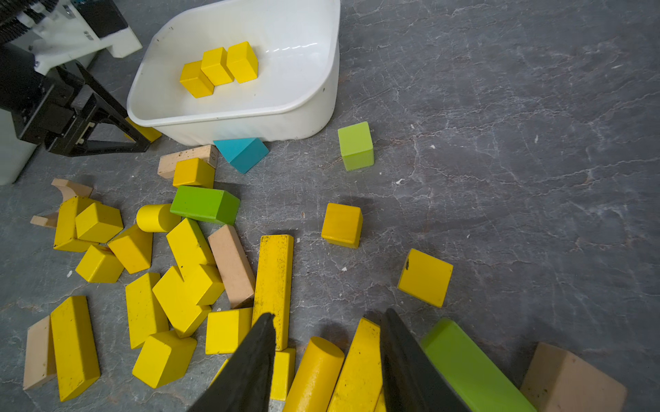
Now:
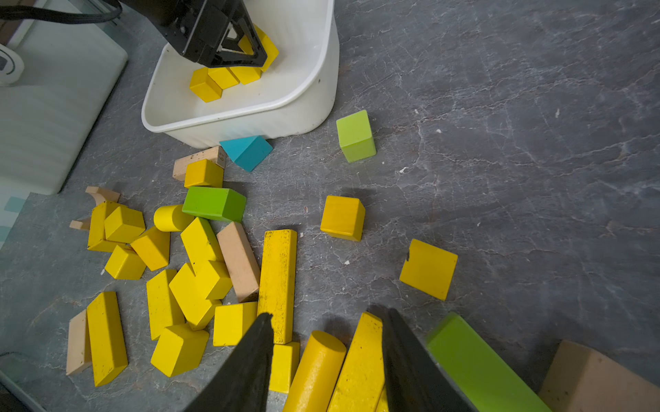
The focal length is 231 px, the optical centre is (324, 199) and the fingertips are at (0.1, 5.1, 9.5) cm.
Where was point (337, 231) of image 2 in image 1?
[338, 238]
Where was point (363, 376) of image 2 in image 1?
[362, 381]
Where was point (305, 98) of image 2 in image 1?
[309, 105]
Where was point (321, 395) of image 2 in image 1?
[319, 401]
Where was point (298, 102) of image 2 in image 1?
[302, 108]
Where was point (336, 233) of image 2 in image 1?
[335, 240]
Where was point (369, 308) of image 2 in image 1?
[366, 314]
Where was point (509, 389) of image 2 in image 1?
[499, 388]
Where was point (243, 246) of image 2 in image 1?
[237, 250]
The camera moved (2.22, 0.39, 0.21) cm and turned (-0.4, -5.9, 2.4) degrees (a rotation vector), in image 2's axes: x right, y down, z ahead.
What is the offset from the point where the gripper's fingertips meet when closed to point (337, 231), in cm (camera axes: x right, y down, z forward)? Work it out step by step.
Same point in image 1: (338, 238)
Lens distortion: small
With the camera's turn undone = (338, 238) rotated by (0.4, 5.9, -2.4) degrees = (364, 236)
Shift in x = 364 - 337 = 27 px
Pixels from centre = 364 - 324 = 40 px
Depth = (focal length × move right - pixels from centre × move ahead) / shift = (231 × 2.22 - 40 × 0.21) / 27 = (512.82 - 8.4) / 27 = 504.42 / 27 = 18.7 cm
Right of the camera ≈ 1.0 cm
Down from the camera ≈ 2.4 cm
Offset = (right, down, depth) - fingertips = (1.0, 2.4, 18.7) - (0.1, 5.1, 9.5) = (0.9, -2.7, 9.2) cm
Would the fingertips close on that exact spot? no
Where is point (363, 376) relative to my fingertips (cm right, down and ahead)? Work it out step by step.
Same point in image 1: (362, 381)
Lens distortion: small
With the camera's turn undone = (362, 381) rotated by (0.4, 5.9, -2.4) degrees = (394, 381)
Shift in x = 394 - 363 = 31 px
Pixels from centre = 394 - 324 = 70 px
Depth = (focal length × move right - pixels from centre × move ahead) / shift = (231 × 2.22 - 70 × 0.21) / 31 = (512.82 - 14.7) / 31 = 498.12 / 31 = 16.1 cm
Right of the camera ≈ 2.7 cm
Down from the camera ≈ 11.6 cm
Offset = (right, down, depth) - fingertips = (2.7, 11.6, 16.1) - (0.1, 5.1, 9.5) = (2.6, 6.5, 6.6) cm
Would the fingertips close on that exact spot? no
